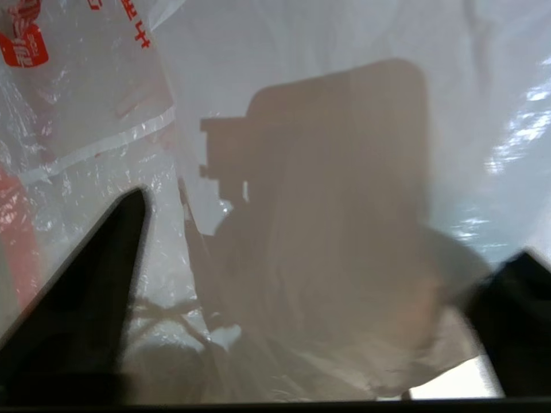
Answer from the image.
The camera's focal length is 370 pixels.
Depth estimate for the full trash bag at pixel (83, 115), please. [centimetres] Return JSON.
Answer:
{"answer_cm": 33.6}
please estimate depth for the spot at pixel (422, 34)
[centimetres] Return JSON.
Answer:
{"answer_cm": 28.8}
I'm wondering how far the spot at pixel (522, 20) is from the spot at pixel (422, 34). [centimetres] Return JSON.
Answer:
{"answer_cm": 6.5}
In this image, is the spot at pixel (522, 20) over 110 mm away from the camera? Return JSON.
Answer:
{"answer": true}
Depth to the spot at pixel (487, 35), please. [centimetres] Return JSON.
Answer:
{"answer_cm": 28.1}
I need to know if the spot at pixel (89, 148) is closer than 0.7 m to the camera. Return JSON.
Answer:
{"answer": true}
